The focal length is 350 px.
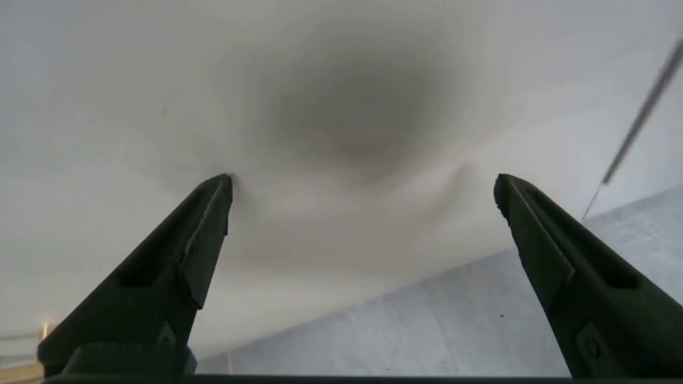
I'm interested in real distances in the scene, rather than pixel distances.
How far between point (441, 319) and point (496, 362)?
11.0cm

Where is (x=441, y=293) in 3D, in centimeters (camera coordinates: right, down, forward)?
(19.1, 19.2, 65.4)

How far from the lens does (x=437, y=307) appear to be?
65.2 cm

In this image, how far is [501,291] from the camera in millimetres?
599

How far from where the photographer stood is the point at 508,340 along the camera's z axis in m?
0.576

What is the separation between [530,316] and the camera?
0.565 meters

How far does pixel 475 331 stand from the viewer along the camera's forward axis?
608 mm

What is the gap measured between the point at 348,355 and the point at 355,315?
0.086m

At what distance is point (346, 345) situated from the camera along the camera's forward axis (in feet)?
2.421

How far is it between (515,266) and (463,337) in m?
0.156

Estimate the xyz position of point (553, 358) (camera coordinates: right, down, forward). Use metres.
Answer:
(0.333, 0.261, 0.539)

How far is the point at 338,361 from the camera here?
29.09 inches

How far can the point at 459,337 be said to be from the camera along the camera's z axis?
2.033 feet

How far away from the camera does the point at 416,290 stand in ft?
2.218

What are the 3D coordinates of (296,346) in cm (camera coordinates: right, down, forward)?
(-9.9, 35.4, 79.8)

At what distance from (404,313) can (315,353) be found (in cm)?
23.6
